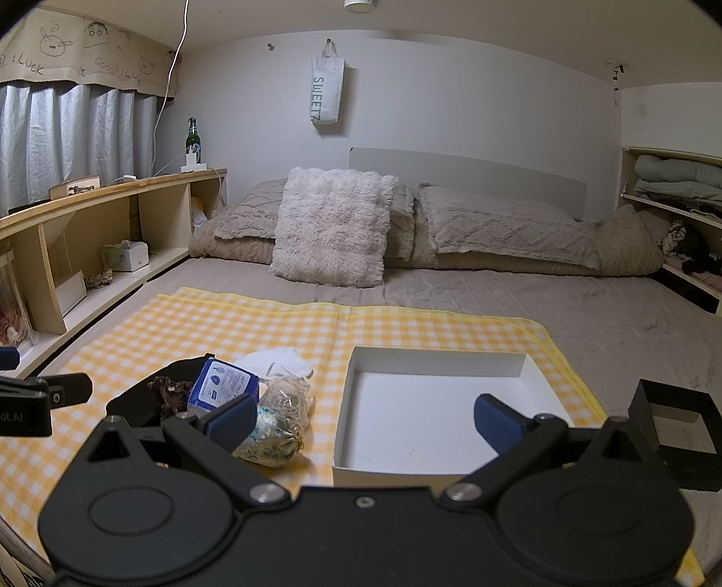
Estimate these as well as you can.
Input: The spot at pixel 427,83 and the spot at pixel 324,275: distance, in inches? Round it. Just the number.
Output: 39
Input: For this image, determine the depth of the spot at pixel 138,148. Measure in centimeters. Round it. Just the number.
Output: 106
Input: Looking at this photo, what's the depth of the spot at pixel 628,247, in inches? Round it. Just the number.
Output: 43
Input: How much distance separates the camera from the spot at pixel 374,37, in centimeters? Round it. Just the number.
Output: 108
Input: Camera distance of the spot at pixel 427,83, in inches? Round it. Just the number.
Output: 46
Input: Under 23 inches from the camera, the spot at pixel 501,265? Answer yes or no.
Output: no
